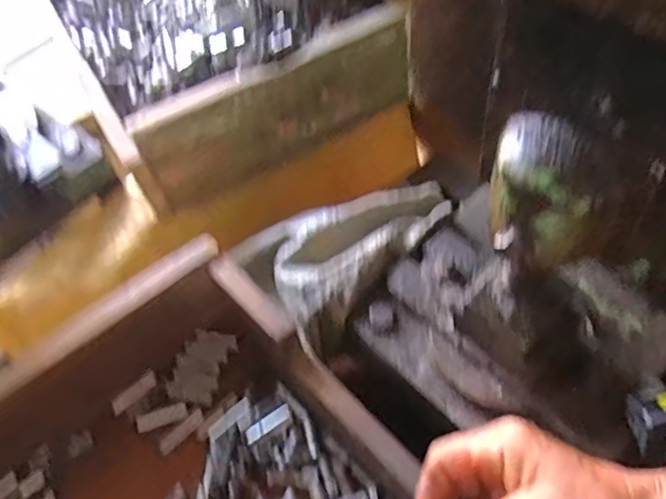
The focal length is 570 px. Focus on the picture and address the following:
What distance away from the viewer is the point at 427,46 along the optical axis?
29.1 centimetres

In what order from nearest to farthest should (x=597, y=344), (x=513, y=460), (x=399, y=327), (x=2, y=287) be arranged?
1. (x=513, y=460)
2. (x=597, y=344)
3. (x=399, y=327)
4. (x=2, y=287)

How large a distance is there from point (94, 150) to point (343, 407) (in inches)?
15.78

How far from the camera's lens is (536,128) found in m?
0.255

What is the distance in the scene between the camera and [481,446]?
316mm

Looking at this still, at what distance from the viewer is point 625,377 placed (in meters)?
0.398

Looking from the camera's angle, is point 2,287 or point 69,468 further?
point 2,287

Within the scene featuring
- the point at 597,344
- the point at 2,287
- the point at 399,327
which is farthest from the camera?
the point at 2,287

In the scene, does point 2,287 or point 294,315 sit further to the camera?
point 2,287

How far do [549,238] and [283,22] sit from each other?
0.420 m

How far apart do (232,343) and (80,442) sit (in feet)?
0.419

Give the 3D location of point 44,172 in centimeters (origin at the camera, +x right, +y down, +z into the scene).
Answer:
(-28.2, -7.7, 59.0)

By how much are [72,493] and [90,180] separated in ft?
1.049

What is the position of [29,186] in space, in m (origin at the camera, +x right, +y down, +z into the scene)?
(-0.299, -0.063, 0.595)

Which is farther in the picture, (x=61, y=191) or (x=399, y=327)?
(x=61, y=191)

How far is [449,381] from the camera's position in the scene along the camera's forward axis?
425mm

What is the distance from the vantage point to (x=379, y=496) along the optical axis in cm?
41.4

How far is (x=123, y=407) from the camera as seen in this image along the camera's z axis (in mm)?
467

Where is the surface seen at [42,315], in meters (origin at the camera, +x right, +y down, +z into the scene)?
(-0.267, 0.060, 0.562)

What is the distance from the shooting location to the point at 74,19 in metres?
0.731

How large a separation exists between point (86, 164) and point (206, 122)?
0.153m

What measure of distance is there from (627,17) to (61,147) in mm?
589

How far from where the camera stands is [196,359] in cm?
48.3
